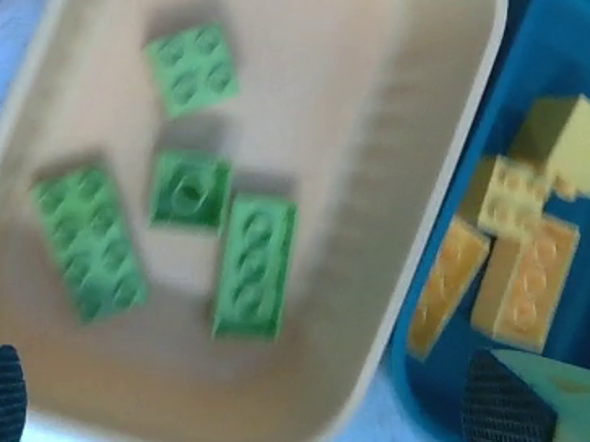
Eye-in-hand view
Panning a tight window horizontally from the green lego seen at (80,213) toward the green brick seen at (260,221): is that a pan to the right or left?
Right
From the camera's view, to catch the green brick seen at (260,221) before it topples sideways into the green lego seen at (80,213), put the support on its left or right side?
Left
